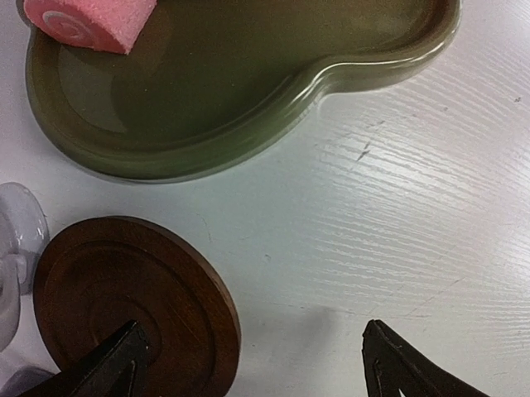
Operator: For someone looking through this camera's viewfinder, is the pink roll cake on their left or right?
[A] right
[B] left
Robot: [B]
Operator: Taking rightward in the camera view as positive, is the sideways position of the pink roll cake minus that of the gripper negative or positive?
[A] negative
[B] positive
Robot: [A]
